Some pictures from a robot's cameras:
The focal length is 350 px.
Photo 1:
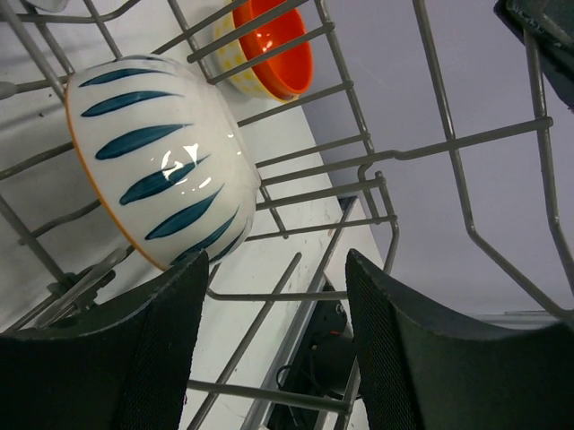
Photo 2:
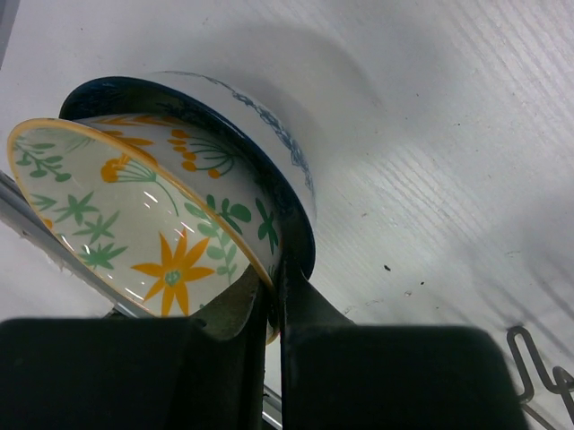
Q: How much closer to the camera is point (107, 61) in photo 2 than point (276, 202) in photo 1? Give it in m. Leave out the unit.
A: 0.062
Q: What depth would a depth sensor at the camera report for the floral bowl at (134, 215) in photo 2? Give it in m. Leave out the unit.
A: 0.177
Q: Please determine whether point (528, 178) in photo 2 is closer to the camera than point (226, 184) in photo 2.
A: no
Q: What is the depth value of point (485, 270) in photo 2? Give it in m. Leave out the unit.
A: 0.189
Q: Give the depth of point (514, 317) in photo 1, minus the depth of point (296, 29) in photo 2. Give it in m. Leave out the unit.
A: 0.455
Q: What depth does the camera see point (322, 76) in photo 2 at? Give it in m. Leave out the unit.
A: 0.160
